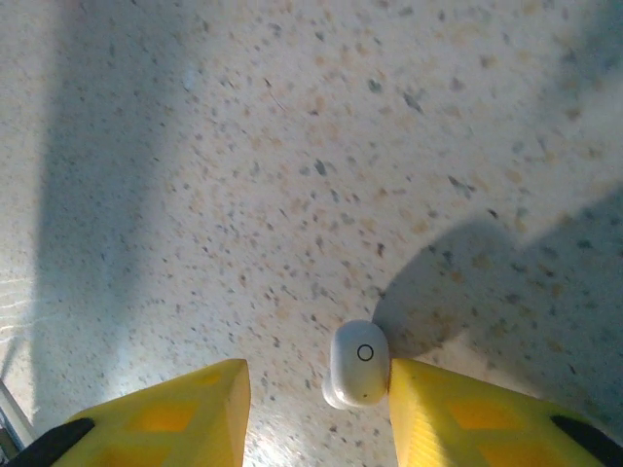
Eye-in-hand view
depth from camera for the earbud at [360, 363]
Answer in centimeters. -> 9.5
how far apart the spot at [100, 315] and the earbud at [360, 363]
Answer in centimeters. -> 18.3
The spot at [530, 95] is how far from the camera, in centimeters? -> 7.6
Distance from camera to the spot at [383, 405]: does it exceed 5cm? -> Yes
